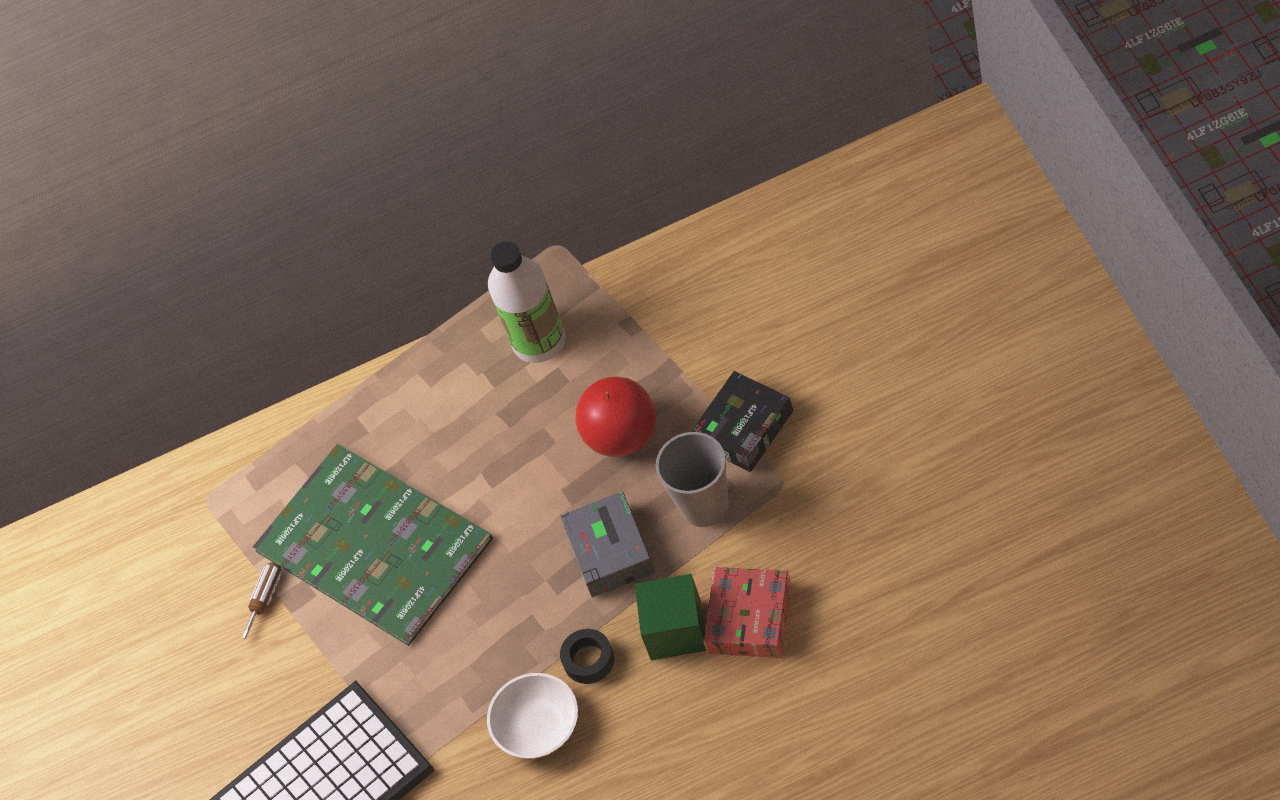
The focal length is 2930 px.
Question: How far into the scene is the bottle @ (525,304), counting from the camera (m)?
Answer: 3.02

Question: In this picture, how far from the camera is the book @ (373,543) (m)?
Answer: 3.02

Question: distance camera the cup @ (695,477)
I need it in m.
Answer: 2.98

Question: From the camera, how far is point (764,418) (m)?
Answer: 2.99

Question: Report the point-to-point distance between the book @ (373,543) and point (764,418). I need it in m.
Answer: 0.42

Question: How far back from the lens is point (573,524) (m)?
Answer: 2.97

Question: Tell me how far into the scene point (781,452) sits, measured from the camera. I need it in m.
Answer: 3.01

